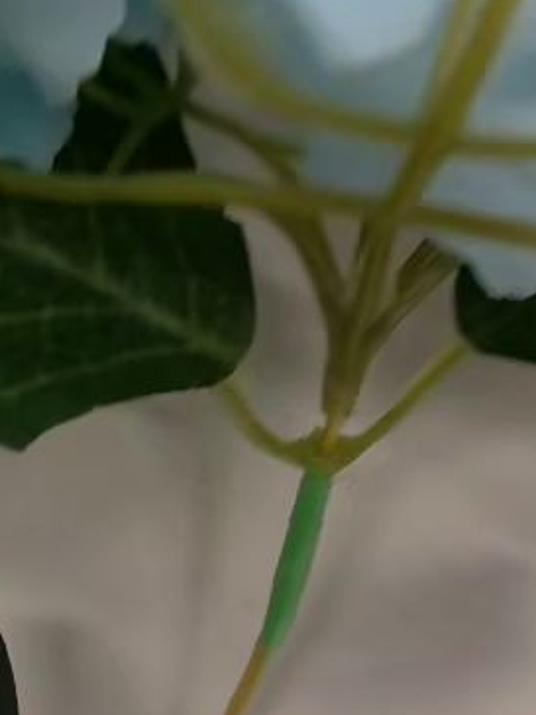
distance from the spot at (438,384) to the spot at (348,338)? Measure in centimeters.
3.1 centimeters
Roughly how far is the spot at (411,570) from the spot at (470,513) in the actual scene? Measure in centimeters.
1.3 centimeters
Give me the range from the camera to the spot at (348,338). Measure in centimeters.
8.5 centimeters
Please report the distance between the lens and the spot at (470,513). Measure in centimeters.
11.8 centimeters
Let me check the distance from the spot at (89,244) to the spot at (444,629). Measure in centimeters.
8.5 centimeters
In this image, is the spot at (444,629) over 20 centimeters away from the camera? (yes/no)
no
